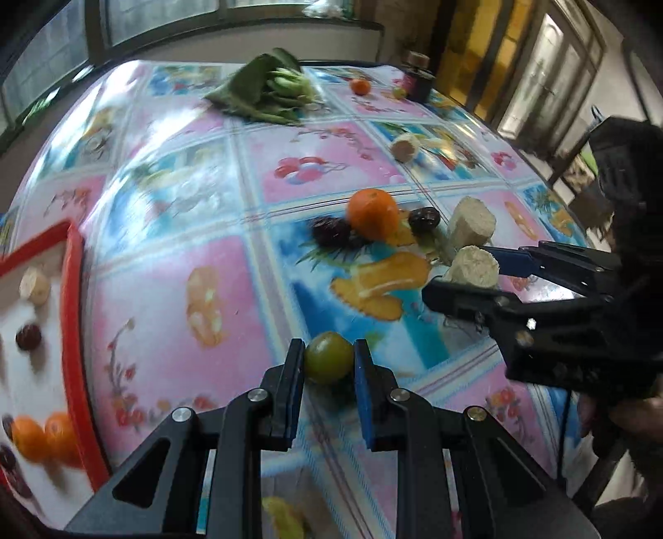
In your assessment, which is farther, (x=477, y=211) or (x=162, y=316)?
(x=477, y=211)

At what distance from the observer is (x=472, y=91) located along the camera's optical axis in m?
0.907

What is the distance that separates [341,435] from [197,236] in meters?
0.154

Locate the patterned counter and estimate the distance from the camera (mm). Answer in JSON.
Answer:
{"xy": [174, 290], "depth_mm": 140}

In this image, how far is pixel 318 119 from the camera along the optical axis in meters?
0.259

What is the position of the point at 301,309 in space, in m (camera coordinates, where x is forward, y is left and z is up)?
(0.144, 0.015, -0.017)

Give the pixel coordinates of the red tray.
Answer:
(73, 299)

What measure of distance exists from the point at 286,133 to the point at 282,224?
13.3 centimetres

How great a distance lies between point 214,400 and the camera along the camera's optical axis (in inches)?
4.45

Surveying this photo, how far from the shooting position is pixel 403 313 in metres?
0.150

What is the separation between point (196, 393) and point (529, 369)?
0.505ft

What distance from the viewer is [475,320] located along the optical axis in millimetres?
107

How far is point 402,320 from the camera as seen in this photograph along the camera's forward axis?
14.8 cm

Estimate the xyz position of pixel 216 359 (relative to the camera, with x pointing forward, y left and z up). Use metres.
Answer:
(0.124, 0.061, -0.043)

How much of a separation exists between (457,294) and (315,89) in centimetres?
37.3

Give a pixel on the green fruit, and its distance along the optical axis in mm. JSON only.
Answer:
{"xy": [330, 358], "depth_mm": 107}

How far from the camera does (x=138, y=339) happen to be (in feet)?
0.398

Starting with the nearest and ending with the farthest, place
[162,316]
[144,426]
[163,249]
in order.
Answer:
[144,426], [162,316], [163,249]

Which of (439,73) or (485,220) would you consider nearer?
(485,220)

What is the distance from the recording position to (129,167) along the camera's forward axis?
7.66 inches
